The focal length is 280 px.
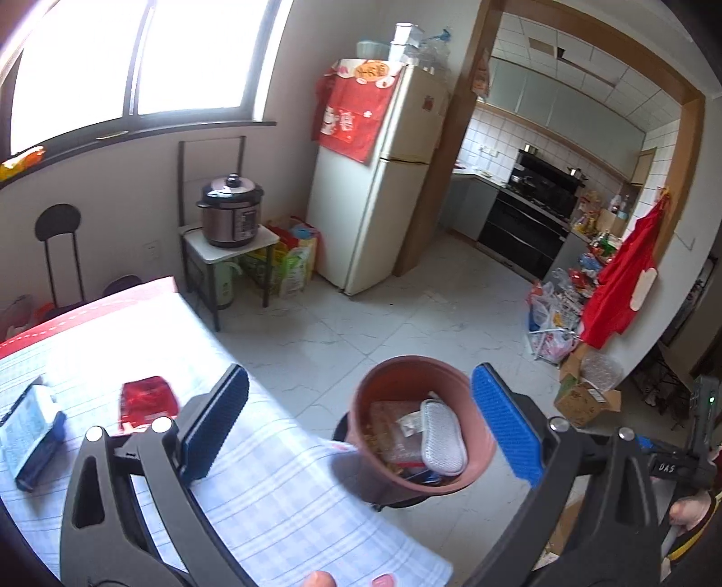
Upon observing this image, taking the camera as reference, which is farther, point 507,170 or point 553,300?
point 507,170

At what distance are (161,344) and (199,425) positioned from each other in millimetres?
371

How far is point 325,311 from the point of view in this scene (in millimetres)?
1573

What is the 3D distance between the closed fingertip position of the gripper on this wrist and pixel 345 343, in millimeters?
1317

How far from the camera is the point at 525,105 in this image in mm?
2161

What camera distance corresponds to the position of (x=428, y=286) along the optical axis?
206.0 cm

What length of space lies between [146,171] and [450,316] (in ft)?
6.427

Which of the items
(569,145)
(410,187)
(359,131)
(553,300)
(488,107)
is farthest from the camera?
(488,107)

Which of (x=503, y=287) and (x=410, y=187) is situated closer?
(x=410, y=187)

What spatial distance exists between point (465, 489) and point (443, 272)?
5.731 ft

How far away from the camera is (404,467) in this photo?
38.2 centimetres

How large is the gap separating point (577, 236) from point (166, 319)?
3.149 meters

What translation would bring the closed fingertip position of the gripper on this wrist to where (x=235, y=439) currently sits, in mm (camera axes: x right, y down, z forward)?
(-142, 134, 127)

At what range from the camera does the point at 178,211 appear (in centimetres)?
110.7

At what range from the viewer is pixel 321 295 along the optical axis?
66.11 inches

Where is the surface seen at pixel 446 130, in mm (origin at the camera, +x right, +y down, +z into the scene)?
(520, -978, 1445)

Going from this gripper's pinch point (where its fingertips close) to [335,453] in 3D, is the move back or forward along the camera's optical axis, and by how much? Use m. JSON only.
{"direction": "forward", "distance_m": 0.148}

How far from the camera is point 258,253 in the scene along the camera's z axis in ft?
4.686

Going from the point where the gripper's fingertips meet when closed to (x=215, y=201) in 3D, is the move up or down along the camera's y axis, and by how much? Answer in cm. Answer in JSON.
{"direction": "up", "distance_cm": 38.2}

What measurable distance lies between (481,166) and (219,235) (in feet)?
10.540

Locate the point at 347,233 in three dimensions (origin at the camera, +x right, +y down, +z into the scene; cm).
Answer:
(-7.5, -31.6, 152.8)

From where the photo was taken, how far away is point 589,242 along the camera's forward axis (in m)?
2.065

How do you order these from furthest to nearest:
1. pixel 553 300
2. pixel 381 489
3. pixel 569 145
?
1. pixel 569 145
2. pixel 553 300
3. pixel 381 489

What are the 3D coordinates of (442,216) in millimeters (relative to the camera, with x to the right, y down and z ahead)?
(867, -775, 2795)

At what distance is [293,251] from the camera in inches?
58.20

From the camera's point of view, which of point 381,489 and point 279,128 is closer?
point 381,489

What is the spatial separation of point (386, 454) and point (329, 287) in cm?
142.5
